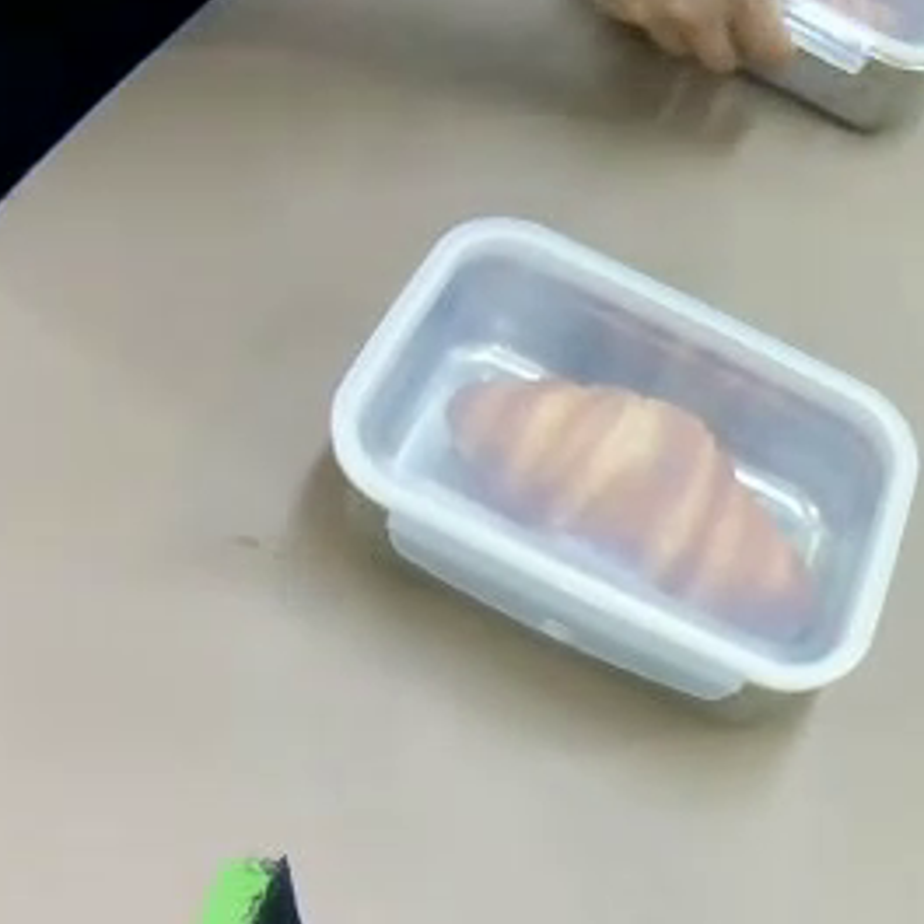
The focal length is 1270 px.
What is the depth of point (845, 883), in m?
0.43
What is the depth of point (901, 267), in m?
0.60
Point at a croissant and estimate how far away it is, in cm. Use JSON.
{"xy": [617, 470], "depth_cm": 44.3}
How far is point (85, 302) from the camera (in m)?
0.46
